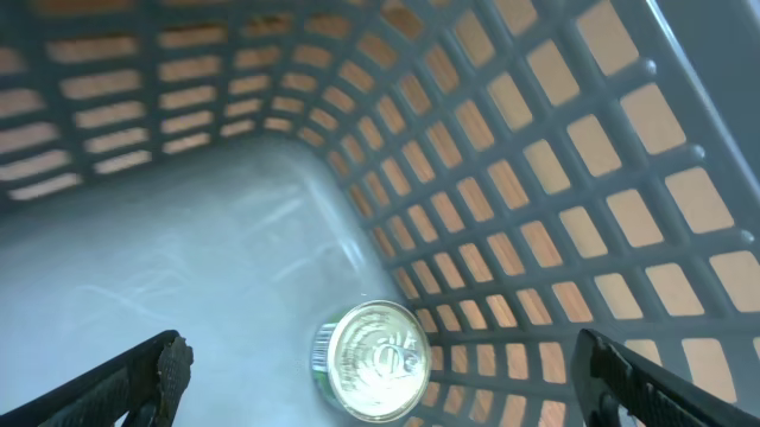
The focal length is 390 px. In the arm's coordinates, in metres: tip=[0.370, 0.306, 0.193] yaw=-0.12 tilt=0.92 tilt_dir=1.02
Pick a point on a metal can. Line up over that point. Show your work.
Metal can: pixel (371, 351)
Where the gripper would land: (242, 350)
Offset right in the image ≈ 0.076 m
Offset up in the image ≈ 0.000 m
Image right, in the arm's axes = (cos(yaw), sin(yaw)) = (cos(-0.12), sin(-0.12)) = (0.993, -0.120)
Image up, in the arm's axes = (-sin(yaw), cos(yaw)) = (0.120, 0.993)
Move = offset right · image right + offset up · image up = 0.076 · (0.993, -0.120) + 0.000 · (0.120, 0.993) = (0.075, -0.009) m
Goal = tip + move = (0.370, 0.306) + (0.075, -0.009) = (0.445, 0.297) m
Distance to move = √(0.075² + (-0.009)²) = 0.076 m
Lined up before moving (within 0.02 m)? 0.076 ≥ 0.02, so no
